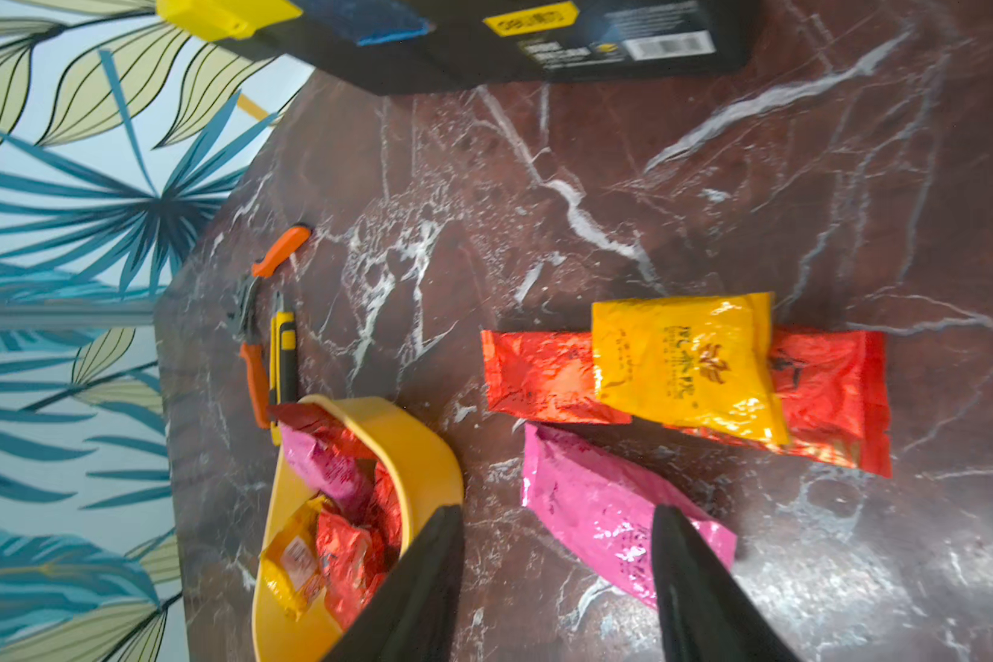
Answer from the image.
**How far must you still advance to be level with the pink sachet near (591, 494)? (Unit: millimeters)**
About 90 mm along the axis.

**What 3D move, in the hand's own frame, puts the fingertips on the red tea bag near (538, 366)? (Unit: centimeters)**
The fingertips will meet the red tea bag near (538, 366) after a gripper-frame move of 1.2 cm to the left, 6.4 cm down and 14.7 cm forward.

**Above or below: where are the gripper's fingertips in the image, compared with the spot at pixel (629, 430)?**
In the image, the gripper's fingertips are below the spot at pixel (629, 430).

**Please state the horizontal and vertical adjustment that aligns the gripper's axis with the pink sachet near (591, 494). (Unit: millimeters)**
The sideways and vertical offset from the gripper's axis to the pink sachet near (591, 494) is 19 mm to the right and 102 mm down.

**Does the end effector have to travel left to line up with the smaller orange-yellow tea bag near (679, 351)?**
Nope.

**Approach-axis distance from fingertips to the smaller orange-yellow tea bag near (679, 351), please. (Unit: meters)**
The smaller orange-yellow tea bag near (679, 351) is 0.088 m ahead.

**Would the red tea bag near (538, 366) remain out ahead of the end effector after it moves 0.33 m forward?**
Nope.

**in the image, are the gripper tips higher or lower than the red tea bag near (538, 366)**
The gripper tips are lower in the image.

